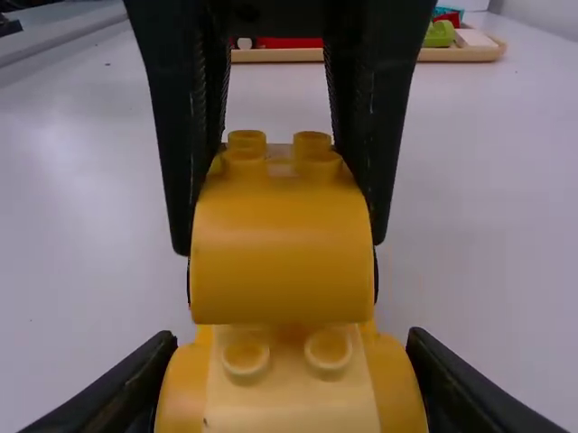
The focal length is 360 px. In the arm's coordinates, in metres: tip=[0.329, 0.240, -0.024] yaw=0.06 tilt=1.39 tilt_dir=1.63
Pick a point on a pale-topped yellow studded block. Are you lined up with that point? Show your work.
Pale-topped yellow studded block: pixel (289, 400)
Spot straight below the gripper: (292, 350)
Offset right in the picture ≈ 0.000 m
Offset up in the picture ≈ -0.022 m
Picture right, in the arm's axes = (cos(yaw), sin(yaw)) = (cos(0.06), sin(0.06)) = (0.998, 0.060)
Picture up, in the arm's axes = (-sin(yaw), cos(yaw)) = (-0.060, 0.998)
Move = offset right × picture right + offset up × picture up = 0.000 × (0.998, 0.060) + (-0.022) × (-0.060, 0.998) = (0.001, -0.022) m
Target = tip + move = (0.329, 0.240) + (0.001, -0.022) = (0.330, 0.218) m
Length of the move = √(0.001² + (-0.022)²) = 0.022 m
Lined up (within 0.02 m)? 0.022 ≥ 0.02, so no
